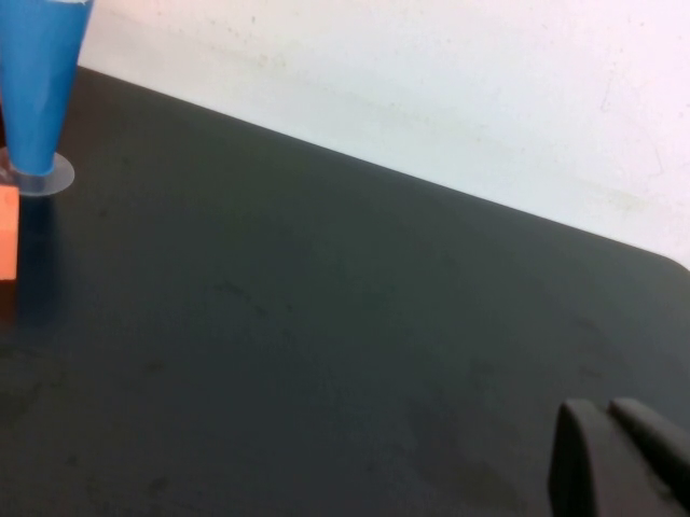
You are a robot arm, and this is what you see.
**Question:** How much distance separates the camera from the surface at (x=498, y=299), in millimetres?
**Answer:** 510 millimetres.

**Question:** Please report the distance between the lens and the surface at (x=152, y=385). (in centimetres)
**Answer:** 33.4 centimetres.

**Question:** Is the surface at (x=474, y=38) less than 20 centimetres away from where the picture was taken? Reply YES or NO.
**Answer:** NO.

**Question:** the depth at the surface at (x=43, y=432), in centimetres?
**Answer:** 29.5 centimetres.

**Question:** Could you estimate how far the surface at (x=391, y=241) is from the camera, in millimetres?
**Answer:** 515 millimetres.

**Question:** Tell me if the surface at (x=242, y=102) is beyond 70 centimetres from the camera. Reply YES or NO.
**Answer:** NO.

